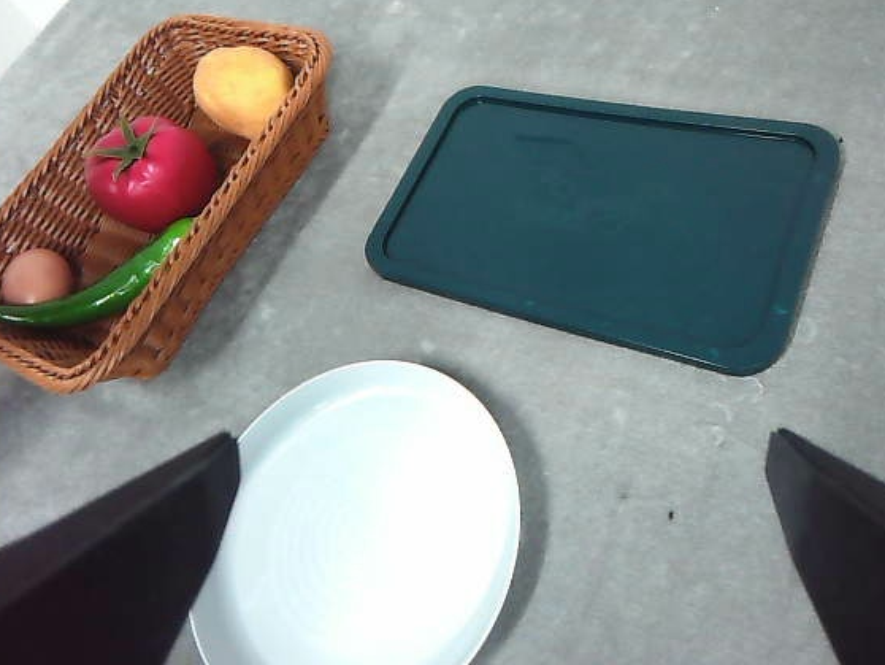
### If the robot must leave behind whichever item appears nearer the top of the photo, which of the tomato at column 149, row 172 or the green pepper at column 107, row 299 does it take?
The green pepper.

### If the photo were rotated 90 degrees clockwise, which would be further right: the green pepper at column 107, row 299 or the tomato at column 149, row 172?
The tomato.

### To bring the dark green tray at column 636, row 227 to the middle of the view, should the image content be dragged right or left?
Left.

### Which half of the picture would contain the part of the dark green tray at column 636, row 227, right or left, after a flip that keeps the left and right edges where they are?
Right.

